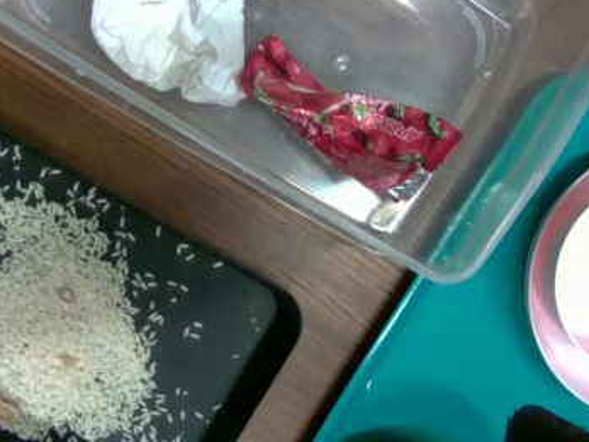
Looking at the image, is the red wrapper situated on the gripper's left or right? right
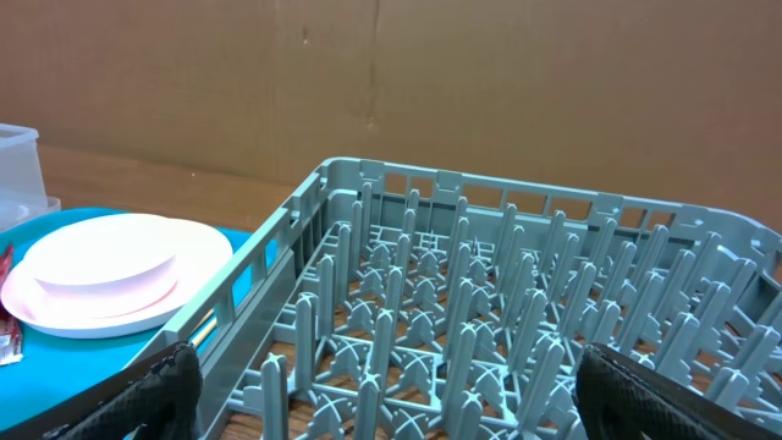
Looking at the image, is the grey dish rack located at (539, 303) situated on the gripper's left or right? right
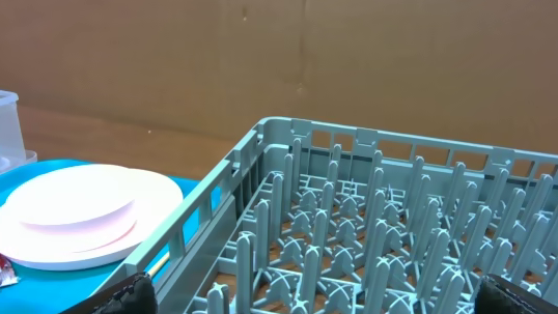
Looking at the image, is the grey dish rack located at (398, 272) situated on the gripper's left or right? right
